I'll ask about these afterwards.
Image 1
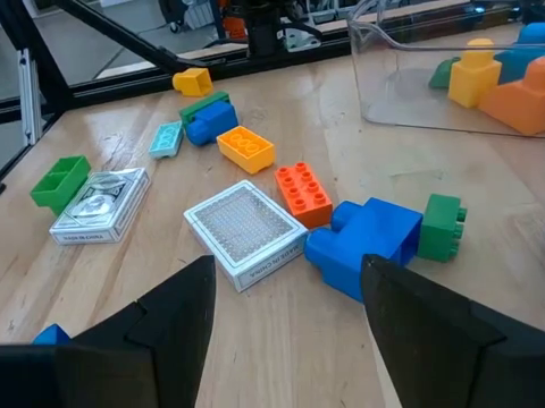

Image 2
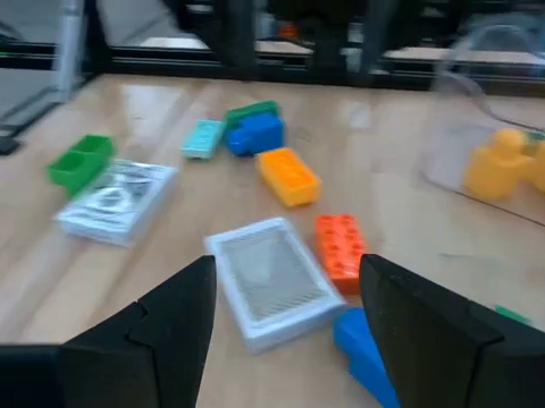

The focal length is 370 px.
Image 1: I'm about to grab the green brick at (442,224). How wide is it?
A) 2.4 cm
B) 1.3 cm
A)

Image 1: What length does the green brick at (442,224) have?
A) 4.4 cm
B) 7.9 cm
A)

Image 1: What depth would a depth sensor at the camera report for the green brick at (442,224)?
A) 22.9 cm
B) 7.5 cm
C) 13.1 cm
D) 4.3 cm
A)

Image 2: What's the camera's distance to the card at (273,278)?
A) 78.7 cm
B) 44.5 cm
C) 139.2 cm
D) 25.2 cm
D)

